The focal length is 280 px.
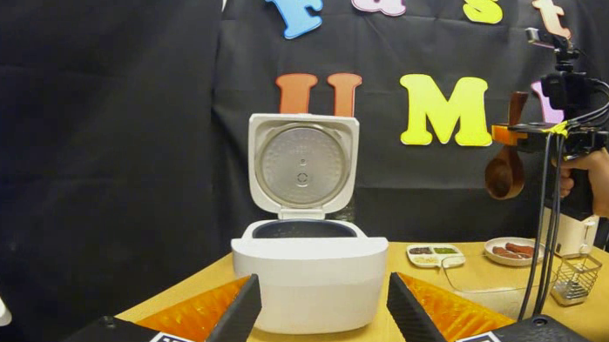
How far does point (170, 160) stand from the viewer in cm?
86.8

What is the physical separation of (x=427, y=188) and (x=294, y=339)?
2.386 ft

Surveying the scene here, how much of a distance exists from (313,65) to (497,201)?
89.3 cm

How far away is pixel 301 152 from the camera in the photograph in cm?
58.1

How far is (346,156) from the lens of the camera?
23.04 inches

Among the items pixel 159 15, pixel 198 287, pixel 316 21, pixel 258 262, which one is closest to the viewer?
pixel 258 262

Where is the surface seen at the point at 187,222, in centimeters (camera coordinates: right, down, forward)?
(-42.6, 21.2, 93.2)

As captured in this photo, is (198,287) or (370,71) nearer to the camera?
(198,287)

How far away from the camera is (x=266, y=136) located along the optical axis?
1.842ft

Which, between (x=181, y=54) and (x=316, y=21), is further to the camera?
(x=316, y=21)

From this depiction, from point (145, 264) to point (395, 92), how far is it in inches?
43.00

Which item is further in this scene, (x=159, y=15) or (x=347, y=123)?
(x=159, y=15)

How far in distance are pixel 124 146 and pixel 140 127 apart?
8.9 centimetres

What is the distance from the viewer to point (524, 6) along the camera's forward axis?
26.97 inches

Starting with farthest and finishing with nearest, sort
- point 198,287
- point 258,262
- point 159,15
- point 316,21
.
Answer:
point 316,21 > point 159,15 > point 198,287 > point 258,262

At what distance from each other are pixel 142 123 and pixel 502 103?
123.3 centimetres

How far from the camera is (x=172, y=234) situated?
0.87 m

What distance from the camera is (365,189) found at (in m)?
0.94

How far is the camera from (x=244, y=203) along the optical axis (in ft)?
3.42

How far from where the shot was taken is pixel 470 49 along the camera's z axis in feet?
2.63

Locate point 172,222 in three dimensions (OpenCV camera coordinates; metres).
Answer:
(-0.460, 0.204, 0.877)

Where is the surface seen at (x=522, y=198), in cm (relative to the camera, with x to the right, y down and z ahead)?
(78.8, 12.9, 78.4)

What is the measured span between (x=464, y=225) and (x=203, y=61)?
3.913ft
